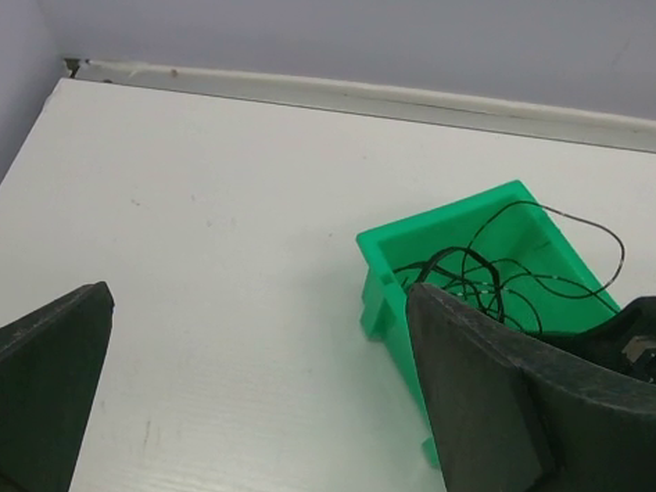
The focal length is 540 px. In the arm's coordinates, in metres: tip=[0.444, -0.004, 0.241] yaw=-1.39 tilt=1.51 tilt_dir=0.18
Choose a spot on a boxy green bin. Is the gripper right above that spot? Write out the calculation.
Boxy green bin: pixel (523, 234)
Where the gripper would land: (272, 476)
Gap right in the image ≈ 0.162 m
Gap up in the image ≈ 0.130 m
Image right, in the arm's axes = (cos(yaw), sin(yaw)) = (cos(-1.39), sin(-1.39)) = (0.180, -0.984)
Image up, in the arm's axes = (-sin(yaw), cos(yaw)) = (0.984, 0.180)
Move = gap right × image right + gap up × image up = 0.162 × (0.180, -0.984) + 0.130 × (0.984, 0.180) = (0.157, -0.136) m
New position = tip + move = (0.444, -0.004) + (0.157, -0.136) = (0.601, -0.140) m
Distance to move = √(0.157² + (-0.136)²) = 0.208 m
Lined up (within 0.02 m)? 0.208 ≥ 0.02, so no
